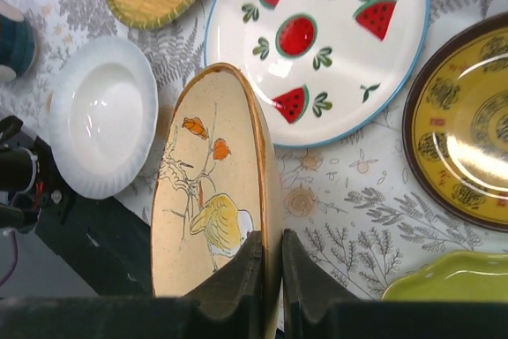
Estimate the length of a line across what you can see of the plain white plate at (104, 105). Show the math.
Physical size: about 18.1 cm
Edge pixels: (89, 197), (117, 37)
Size in the image = sqrt((117 - 89)^2 + (197 - 37)^2) = 162 px
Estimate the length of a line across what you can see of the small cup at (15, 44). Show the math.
Physical size: about 9.2 cm
Edge pixels: (15, 8), (15, 78)
Size in the image = 78 - 8 = 70 px
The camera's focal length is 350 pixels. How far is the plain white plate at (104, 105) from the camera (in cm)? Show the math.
Depth = focal length * physical size / size in the image = 350 * 18.1 / 162 = 39.1 cm
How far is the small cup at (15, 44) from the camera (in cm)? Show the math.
Depth = focal length * physical size / size in the image = 350 * 9.2 / 70 = 46.0 cm
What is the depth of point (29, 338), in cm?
3.1
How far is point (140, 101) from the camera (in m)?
0.40
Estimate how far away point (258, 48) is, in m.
0.33
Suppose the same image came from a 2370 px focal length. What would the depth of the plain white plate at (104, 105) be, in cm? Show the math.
Depth = focal length * physical size / size in the image = 2370 * 18.1 / 162 = 264.8 cm
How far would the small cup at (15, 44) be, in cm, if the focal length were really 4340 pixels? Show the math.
Depth = focal length * physical size / size in the image = 4340 * 9.2 / 70 = 570.4 cm
